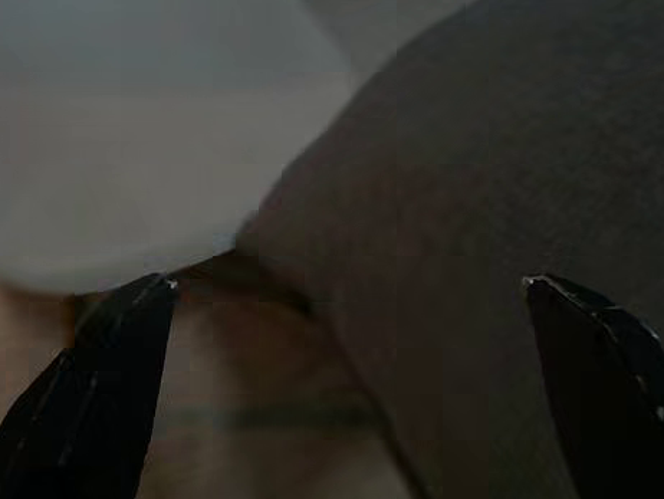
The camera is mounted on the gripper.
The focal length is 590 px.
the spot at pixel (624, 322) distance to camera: 8.8 centimeters
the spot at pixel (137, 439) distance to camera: 8.9 centimeters
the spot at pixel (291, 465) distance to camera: 82.2 centimeters
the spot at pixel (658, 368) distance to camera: 8.0 centimeters
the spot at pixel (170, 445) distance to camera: 80.8 centimeters
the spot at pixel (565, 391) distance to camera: 9.9 centimeters
